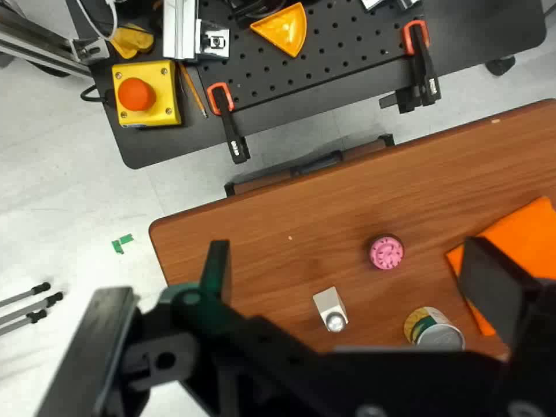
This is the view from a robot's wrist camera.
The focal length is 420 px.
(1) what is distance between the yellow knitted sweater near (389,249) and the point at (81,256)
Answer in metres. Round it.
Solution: not found
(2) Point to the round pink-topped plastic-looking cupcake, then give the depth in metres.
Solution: (387,252), 0.59 metres
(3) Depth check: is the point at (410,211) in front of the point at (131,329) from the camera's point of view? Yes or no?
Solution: no
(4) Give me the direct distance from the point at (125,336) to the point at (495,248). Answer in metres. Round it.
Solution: 0.12 metres
